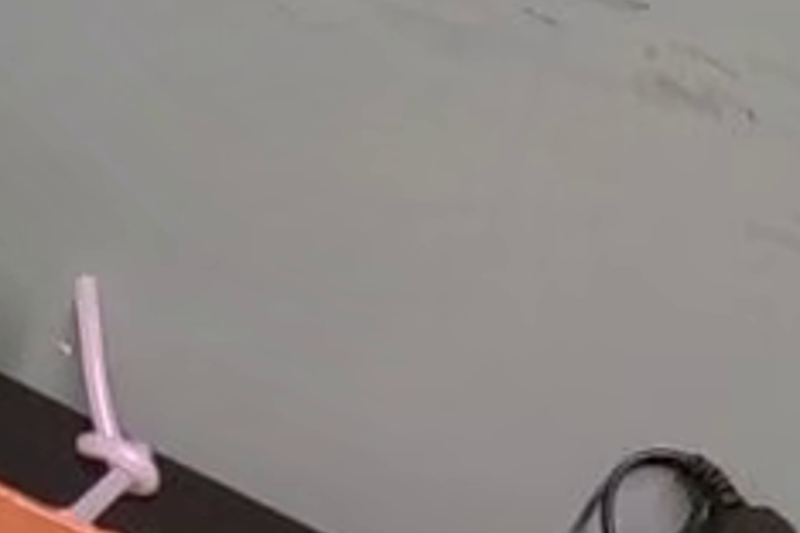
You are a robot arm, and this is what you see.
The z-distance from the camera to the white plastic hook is 38.9cm.
